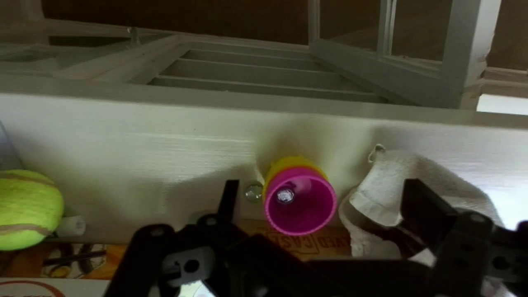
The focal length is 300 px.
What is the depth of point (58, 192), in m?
0.253
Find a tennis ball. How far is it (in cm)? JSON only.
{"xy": [29, 210], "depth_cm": 22.3}
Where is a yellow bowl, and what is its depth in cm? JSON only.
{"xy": [293, 161], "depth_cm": 26.1}
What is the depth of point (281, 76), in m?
0.904
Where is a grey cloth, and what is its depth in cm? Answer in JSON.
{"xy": [429, 169], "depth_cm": 27.0}
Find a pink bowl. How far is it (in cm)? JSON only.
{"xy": [305, 214], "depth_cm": 25.7}
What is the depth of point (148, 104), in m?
0.248
